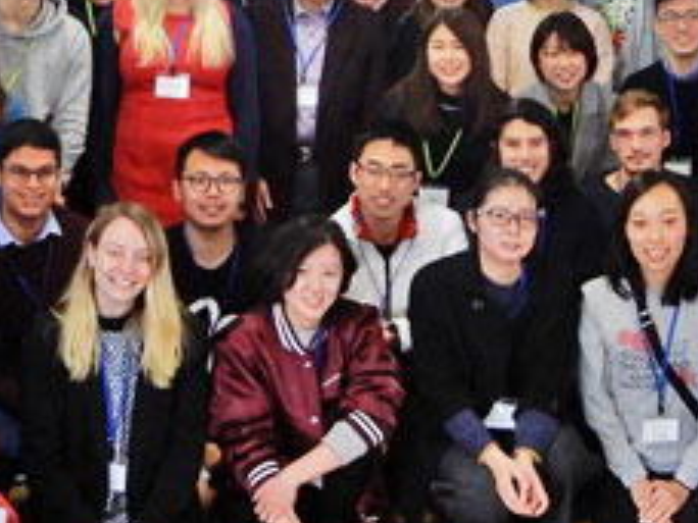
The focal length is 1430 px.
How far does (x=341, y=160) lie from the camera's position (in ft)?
13.9

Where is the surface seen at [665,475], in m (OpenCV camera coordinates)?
(0.74, 0.50, 3.30)

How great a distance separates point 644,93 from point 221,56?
115 cm

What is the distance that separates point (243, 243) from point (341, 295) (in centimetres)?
48

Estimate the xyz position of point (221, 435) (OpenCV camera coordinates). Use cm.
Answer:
(-29, 40, 329)

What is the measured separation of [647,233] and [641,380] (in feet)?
1.15

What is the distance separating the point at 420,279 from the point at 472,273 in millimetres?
133

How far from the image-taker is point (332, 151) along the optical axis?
421cm

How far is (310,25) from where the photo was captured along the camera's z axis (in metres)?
4.24

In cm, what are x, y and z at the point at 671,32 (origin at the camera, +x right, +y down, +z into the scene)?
(92, -65, 399)

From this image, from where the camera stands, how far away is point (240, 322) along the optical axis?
3.39m

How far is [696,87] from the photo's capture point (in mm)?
4065

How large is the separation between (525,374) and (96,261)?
1040 millimetres

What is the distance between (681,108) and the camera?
4.07m

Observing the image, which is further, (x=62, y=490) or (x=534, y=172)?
(x=534, y=172)

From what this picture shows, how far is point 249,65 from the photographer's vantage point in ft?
13.2

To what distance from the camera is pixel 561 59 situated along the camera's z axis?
3936 millimetres

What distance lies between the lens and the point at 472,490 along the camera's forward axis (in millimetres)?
3329

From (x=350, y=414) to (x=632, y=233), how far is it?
2.54ft
